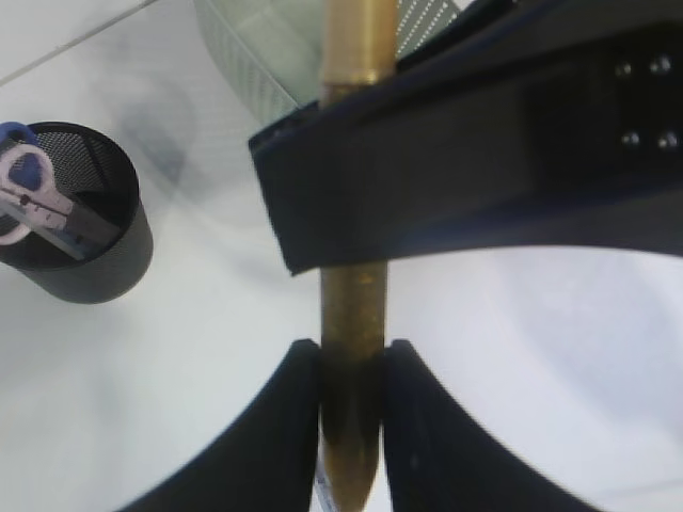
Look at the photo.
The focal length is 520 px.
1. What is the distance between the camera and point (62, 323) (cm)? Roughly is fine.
36 cm
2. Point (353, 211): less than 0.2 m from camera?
Yes
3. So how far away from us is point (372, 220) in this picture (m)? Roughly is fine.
0.09 m
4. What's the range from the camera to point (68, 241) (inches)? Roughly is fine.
12 in
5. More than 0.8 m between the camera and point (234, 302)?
No
